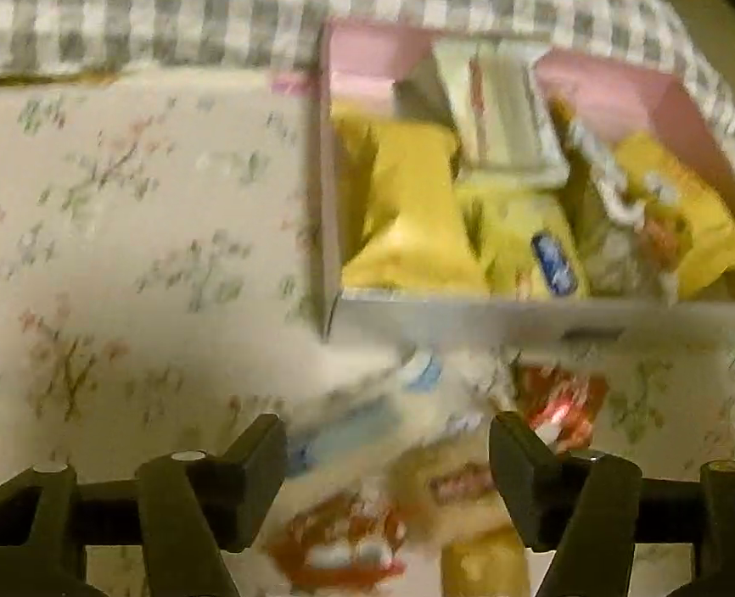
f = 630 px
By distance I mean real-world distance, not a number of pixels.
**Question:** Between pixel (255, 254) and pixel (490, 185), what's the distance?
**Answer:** 12.1 centimeters

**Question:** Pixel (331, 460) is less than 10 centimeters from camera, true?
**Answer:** No

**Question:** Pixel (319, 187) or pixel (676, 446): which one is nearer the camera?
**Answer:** Pixel (676, 446)

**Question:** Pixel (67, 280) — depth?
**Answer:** 27.0 centimeters

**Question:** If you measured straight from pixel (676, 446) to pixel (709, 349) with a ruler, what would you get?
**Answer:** 6.9 centimeters

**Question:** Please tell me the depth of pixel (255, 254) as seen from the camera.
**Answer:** 29.9 centimeters

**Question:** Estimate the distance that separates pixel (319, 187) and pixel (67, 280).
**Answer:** 13.7 centimeters

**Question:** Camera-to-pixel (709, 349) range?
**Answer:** 31.7 centimeters

